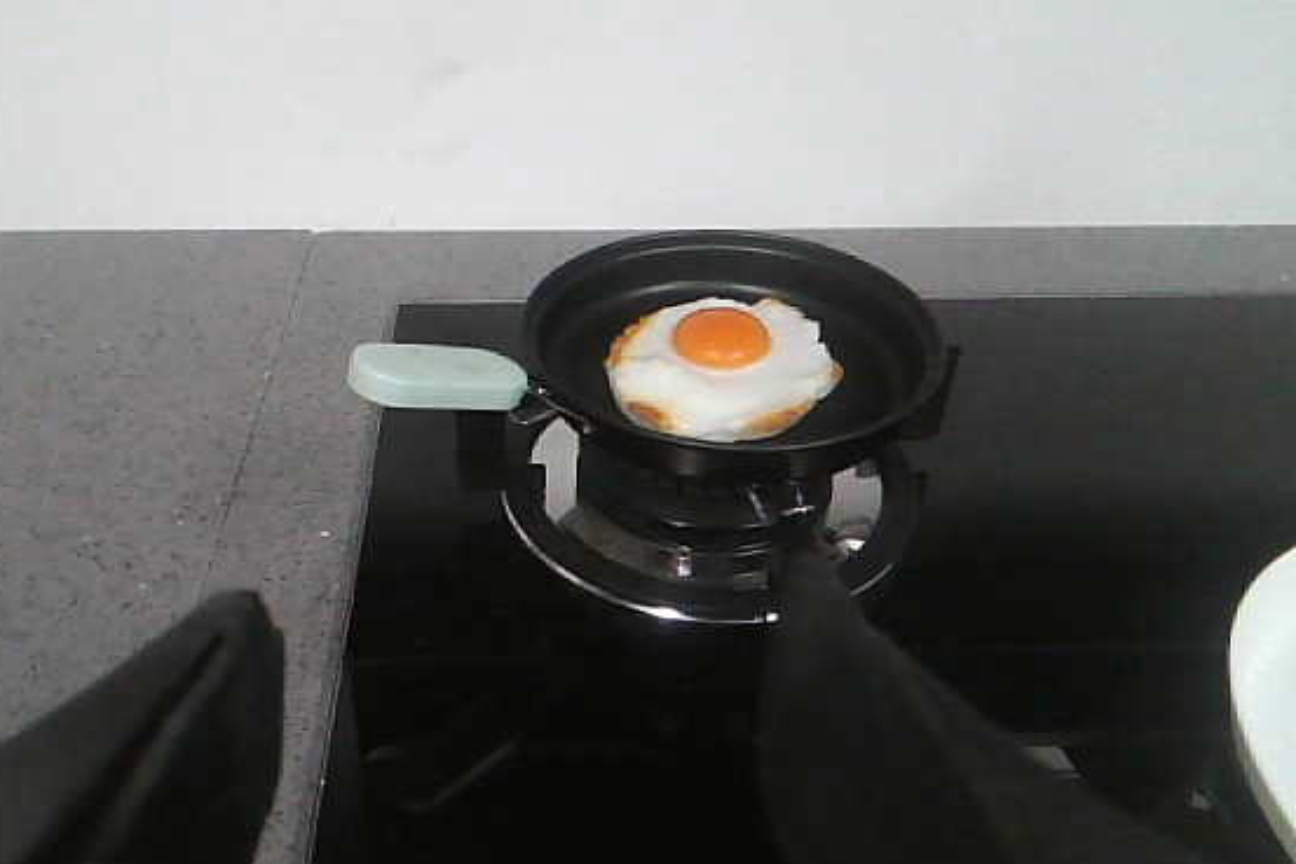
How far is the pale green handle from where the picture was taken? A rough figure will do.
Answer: 37 centimetres
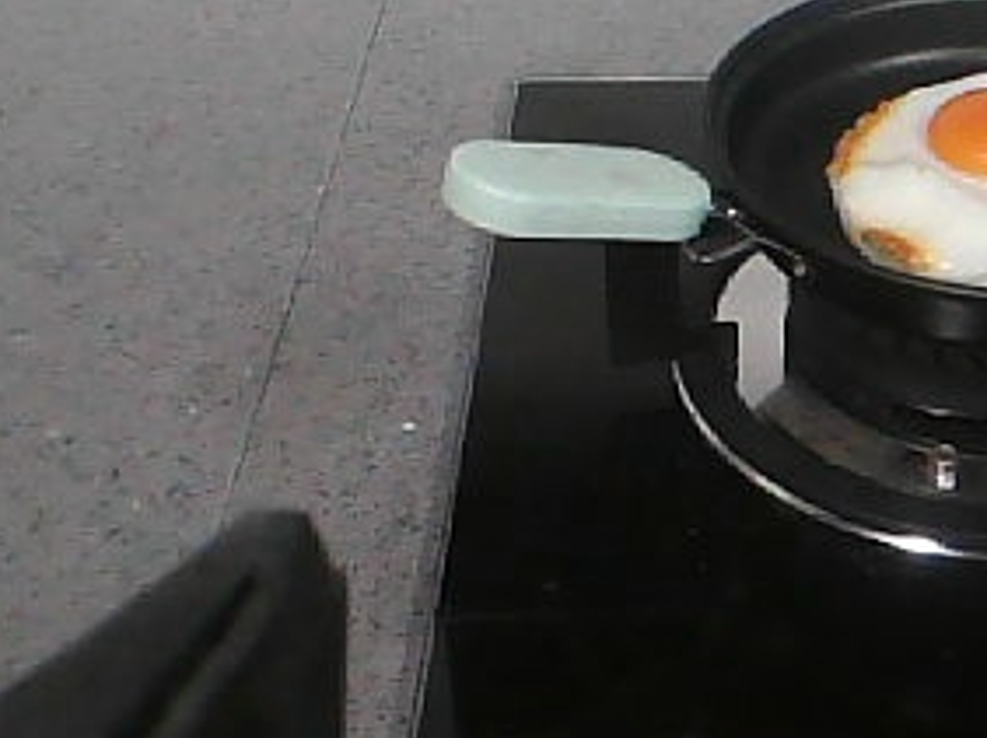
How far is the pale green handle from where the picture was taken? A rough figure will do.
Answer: 38 centimetres
